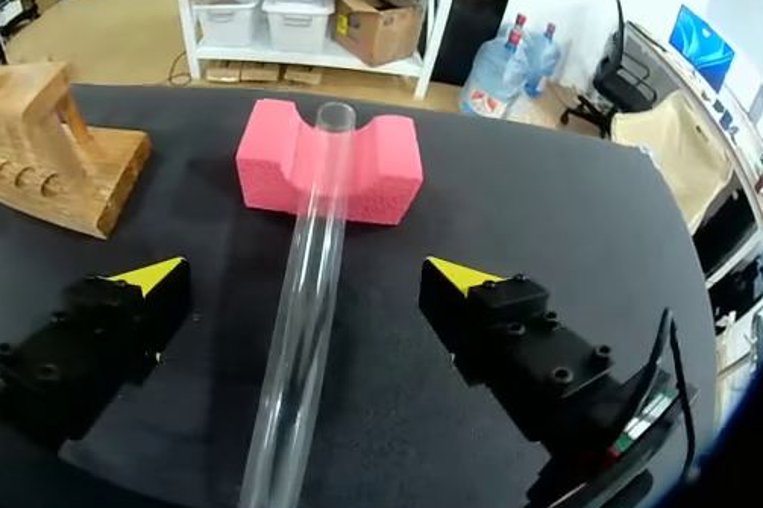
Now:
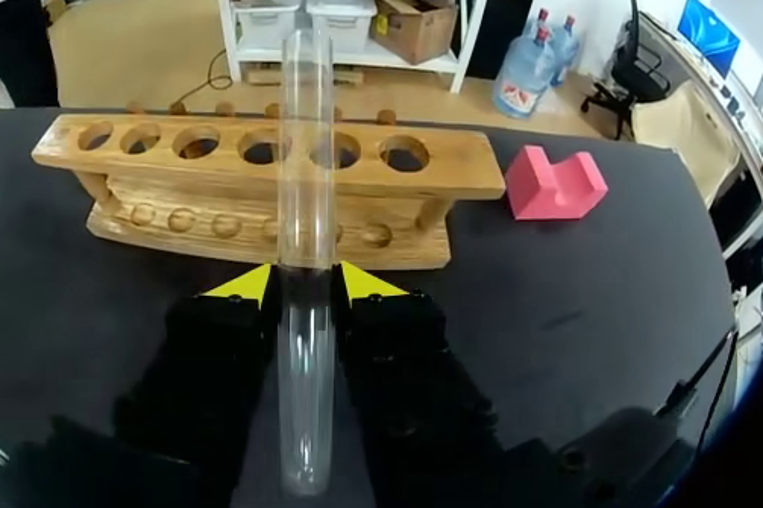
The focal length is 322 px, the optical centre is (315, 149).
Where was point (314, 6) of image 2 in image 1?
[271, 4]
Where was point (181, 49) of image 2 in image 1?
[151, 45]
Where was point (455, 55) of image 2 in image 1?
[421, 58]
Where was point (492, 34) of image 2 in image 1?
[463, 38]
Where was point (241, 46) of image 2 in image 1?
[201, 44]
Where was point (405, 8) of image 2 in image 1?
[362, 6]
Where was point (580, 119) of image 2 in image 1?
[557, 130]
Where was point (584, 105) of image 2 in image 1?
[564, 116]
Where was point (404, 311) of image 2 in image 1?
on the gripper
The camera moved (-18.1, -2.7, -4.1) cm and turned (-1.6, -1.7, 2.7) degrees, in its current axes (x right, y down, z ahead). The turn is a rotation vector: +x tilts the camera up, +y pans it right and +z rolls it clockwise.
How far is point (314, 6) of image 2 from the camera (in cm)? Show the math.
Same point in image 1: (271, 4)
Lens distortion: too large to triangulate
Estimated depth ≈ 131.0 cm
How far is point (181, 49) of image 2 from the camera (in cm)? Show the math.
Same point in image 1: (151, 45)
Lens distortion: too large to triangulate
Estimated depth ≈ 186.0 cm
